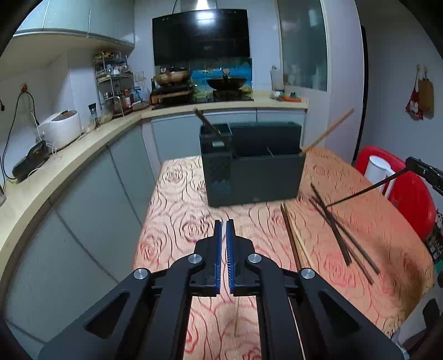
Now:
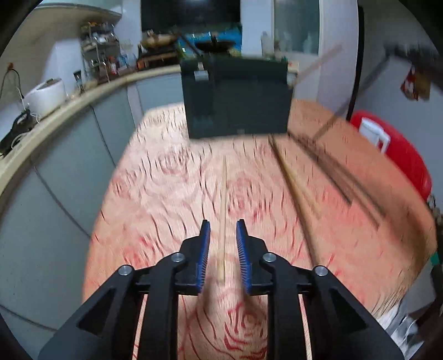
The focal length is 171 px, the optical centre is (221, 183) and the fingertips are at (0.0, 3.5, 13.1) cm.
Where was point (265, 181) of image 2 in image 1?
[275, 252]
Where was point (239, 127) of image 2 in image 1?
[255, 195]
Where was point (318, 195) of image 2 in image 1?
[320, 261]
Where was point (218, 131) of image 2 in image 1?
[235, 200]
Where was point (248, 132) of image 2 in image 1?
[262, 200]
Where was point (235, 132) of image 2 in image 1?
[250, 200]
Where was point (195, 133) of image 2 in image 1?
[214, 201]
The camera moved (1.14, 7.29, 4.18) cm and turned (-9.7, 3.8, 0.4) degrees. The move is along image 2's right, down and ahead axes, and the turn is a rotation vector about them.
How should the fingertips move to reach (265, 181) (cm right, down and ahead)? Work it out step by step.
In image 1: (275, 252)
Lens distortion: too large to triangulate
Depth by eye ≈ 24.0 cm
Right of the camera = (x − centre x) × depth ÷ focal length = (265 − 221) × 24.0 ÷ 171 = 6.2 cm
Down from the camera = (y − centre y) × depth ÷ focal length = (181 − 183) × 24.0 ÷ 171 = -0.3 cm
Offset = (right, down, depth) − fingertips = (6.2, -0.3, 24.0) − (0.0, 3.5, 13.1) = (6.2, -3.8, 10.9) cm
Is that point where the fingertips would close? no
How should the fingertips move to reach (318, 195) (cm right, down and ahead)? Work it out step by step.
In image 1: (320, 261)
Lens distortion: too large to triangulate
Depth by eye ≈ 21.8 cm
Right of the camera ≈ 14.0 cm
Down from the camera ≈ 1.6 cm
Offset = (right, down, depth) − fingertips = (14.0, 1.6, 21.8) − (0.0, 3.5, 13.1) = (14.0, -1.9, 8.7) cm
Is that point where the fingertips would close? no
